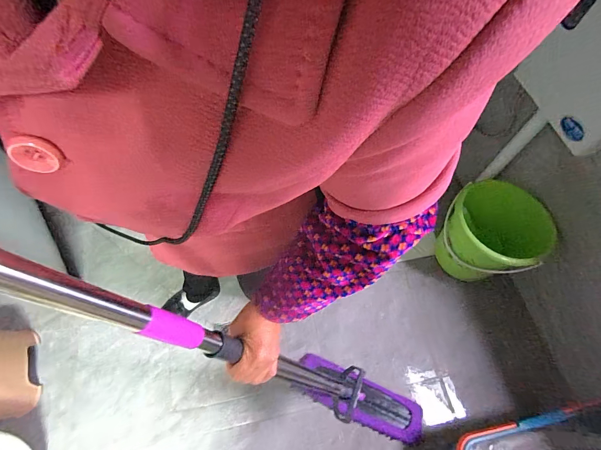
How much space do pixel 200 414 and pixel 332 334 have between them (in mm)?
504

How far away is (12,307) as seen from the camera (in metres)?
1.11

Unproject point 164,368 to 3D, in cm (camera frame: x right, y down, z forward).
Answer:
(-46.3, 49.0, 109.7)

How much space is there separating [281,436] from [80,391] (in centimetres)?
67.9

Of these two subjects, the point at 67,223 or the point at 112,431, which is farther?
the point at 67,223

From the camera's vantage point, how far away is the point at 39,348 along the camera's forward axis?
1.08 metres

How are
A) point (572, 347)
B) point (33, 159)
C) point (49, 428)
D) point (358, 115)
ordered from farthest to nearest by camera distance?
point (572, 347) → point (49, 428) → point (33, 159) → point (358, 115)

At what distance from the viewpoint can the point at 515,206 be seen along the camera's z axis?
112.8 centimetres

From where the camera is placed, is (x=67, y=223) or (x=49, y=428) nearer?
(x=49, y=428)

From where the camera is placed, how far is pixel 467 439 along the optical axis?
2.950 feet

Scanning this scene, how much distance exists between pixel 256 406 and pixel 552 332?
109.0 centimetres

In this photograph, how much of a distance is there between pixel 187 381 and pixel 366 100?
1193mm

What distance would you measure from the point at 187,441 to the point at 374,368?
644mm

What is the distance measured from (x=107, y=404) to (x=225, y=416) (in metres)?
0.39

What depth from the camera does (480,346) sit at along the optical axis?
1213 mm

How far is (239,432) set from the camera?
1.01 metres

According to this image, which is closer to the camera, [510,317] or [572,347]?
[572,347]

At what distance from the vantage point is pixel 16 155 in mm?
196

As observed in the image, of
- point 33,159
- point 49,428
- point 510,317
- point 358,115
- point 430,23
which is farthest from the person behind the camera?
point 510,317

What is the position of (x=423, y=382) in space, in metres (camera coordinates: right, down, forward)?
(0.432, 0.551, 1.127)

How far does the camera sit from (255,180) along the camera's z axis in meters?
0.17

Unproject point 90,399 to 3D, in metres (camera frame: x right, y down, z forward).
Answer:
(-0.686, 0.571, 1.053)

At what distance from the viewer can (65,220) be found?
1.17 meters
